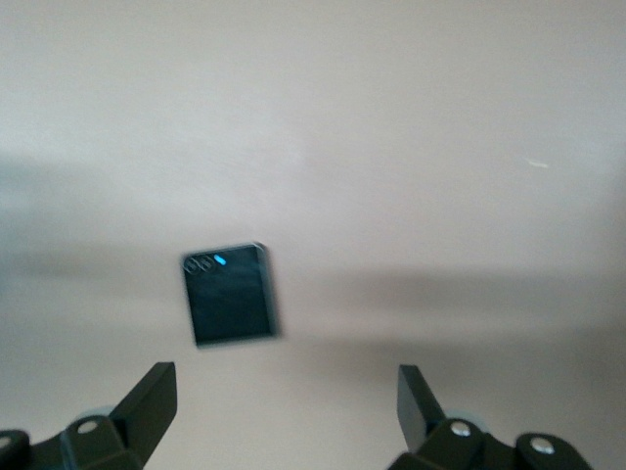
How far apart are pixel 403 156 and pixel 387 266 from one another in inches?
3.67

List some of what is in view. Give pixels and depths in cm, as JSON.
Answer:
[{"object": "black folded phone", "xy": [233, 298], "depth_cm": 33.5}]

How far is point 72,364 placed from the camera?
0.356 metres

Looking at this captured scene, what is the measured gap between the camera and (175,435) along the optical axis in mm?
350

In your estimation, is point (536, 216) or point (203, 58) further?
point (203, 58)

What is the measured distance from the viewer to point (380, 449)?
0.330m

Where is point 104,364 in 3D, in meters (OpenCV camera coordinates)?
(-0.199, 0.121, 0.353)

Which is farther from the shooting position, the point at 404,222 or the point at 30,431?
the point at 30,431

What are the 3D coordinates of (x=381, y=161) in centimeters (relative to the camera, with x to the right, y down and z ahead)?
(5.5, -6.3, 31.6)

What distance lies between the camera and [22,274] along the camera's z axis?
0.357 meters

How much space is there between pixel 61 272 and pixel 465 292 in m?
0.366

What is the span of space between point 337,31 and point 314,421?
0.336m

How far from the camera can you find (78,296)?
0.352 metres

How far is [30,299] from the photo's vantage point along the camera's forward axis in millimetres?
357

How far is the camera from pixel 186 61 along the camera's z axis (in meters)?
0.329

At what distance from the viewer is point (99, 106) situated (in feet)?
1.113

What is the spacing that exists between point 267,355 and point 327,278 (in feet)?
0.289
